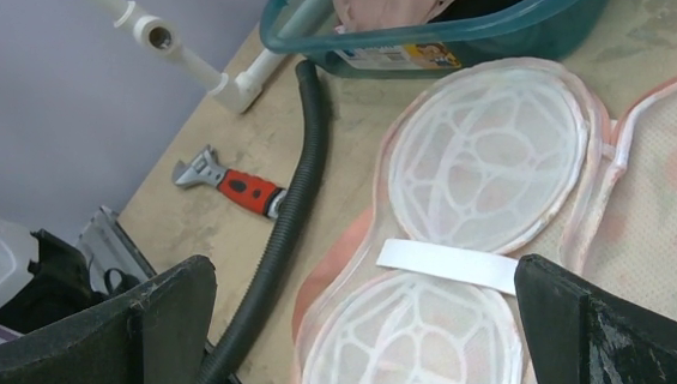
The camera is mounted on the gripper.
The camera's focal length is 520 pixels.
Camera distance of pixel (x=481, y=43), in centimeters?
That's 38.1 cm.
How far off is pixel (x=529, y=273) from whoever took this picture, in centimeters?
13.7 cm from the camera.
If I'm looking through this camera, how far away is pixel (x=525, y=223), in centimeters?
33.2 cm from the camera.
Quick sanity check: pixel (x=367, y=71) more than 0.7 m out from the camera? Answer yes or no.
No.
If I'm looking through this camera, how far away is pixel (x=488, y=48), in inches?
Around 15.1 in.
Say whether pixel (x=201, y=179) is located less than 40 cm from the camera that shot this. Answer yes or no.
No.
